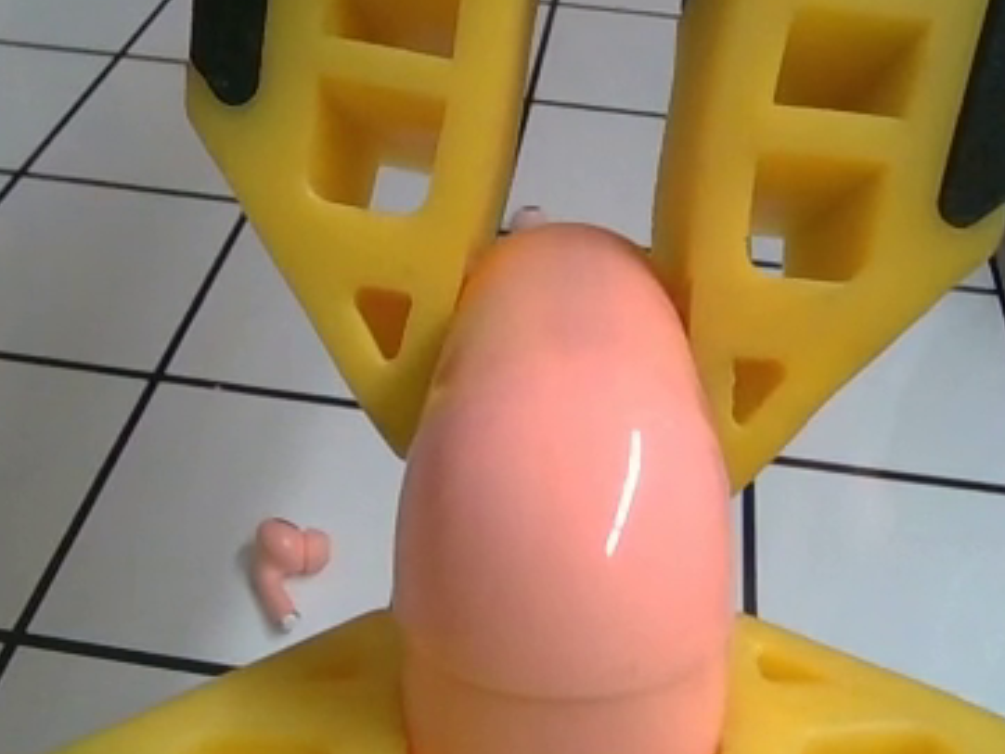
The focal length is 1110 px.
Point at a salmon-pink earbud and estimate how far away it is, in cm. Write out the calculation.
Location: (290, 552)
Opposite edges: (269, 615), (298, 530)
Apparent size = √((298 - 269)² + (615 - 530)²) = 90 px
Actual size ≈ 2.4 cm
Depth = focal length × actual size / apparent size = 1110 × 2.4 / 90 = 29.6 cm
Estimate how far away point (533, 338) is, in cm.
7.4
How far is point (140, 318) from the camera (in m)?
0.39
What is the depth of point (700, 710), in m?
0.07
